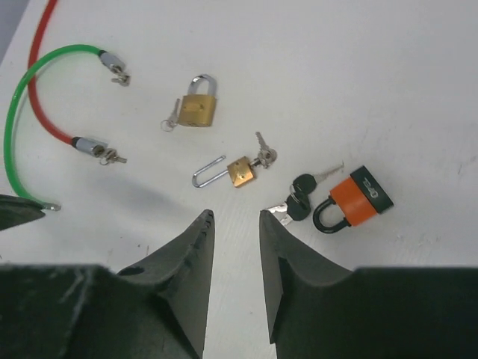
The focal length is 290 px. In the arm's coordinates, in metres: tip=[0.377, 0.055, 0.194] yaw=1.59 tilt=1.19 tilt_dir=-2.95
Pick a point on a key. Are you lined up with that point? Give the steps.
Key: pixel (306, 183)
Spot straight below the gripper: (305, 239)
Gap right in the image ≈ 0.006 m
Gap up in the image ≈ 0.058 m
Image right, in the arm's axes = (cos(yaw), sin(yaw)) = (cos(1.59), sin(1.59)) = (-0.019, 1.000)
Image up, in the arm's axes = (-sin(yaw), cos(yaw)) = (-1.000, -0.019)
Move = gap right × image right + gap up × image up = 0.006 × (-0.019, 1.000) + 0.058 × (-1.000, -0.019) = (-0.058, 0.005) m
Target = tip + move = (0.377, 0.055) + (-0.058, 0.005) = (0.319, 0.060) m
Length of the move = √((-0.058)² + 0.005²) = 0.058 m
Lined up (within 0.02 m)? 0.058 ≥ 0.02, so no
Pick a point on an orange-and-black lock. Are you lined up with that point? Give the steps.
Orange-and-black lock: pixel (359, 196)
Spot straight below the gripper: (305, 239)
Gap right in the image ≈ 0.058 m
Gap up in the image ≈ 0.036 m
Image right, in the arm's axes = (cos(yaw), sin(yaw)) = (cos(1.59), sin(1.59)) = (-0.019, 1.000)
Image up, in the arm's axes = (-sin(yaw), cos(yaw)) = (-1.000, -0.019)
Move = gap right × image right + gap up × image up = 0.058 × (-0.019, 1.000) + 0.036 × (-1.000, -0.019) = (-0.037, 0.057) m
Target = tip + move = (0.377, 0.055) + (-0.037, 0.057) = (0.340, 0.112) m
Length of the move = √((-0.037)² + 0.057²) = 0.068 m
Lined up (within 0.02 m)? 0.068 ≥ 0.02, so no
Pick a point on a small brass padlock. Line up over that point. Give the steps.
Small brass padlock: pixel (198, 108)
Spot straight below the gripper: (305, 239)
Gap right in the image ≈ -0.124 m
Gap up in the image ≈ 0.170 m
Image right, in the arm's axes = (cos(yaw), sin(yaw)) = (cos(1.59), sin(1.59)) = (-0.019, 1.000)
Image up, in the arm's axes = (-sin(yaw), cos(yaw)) = (-1.000, -0.019)
Move = gap right × image right + gap up × image up = -0.124 × (-0.019, 1.000) + 0.170 × (-1.000, -0.019) = (-0.168, -0.127) m
Target = tip + move = (0.377, 0.055) + (-0.168, -0.127) = (0.209, -0.072) m
Length of the move = √((-0.168)² + (-0.127)²) = 0.211 m
Lined up before the move (within 0.02 m)? 0.211 ≥ 0.02, so no
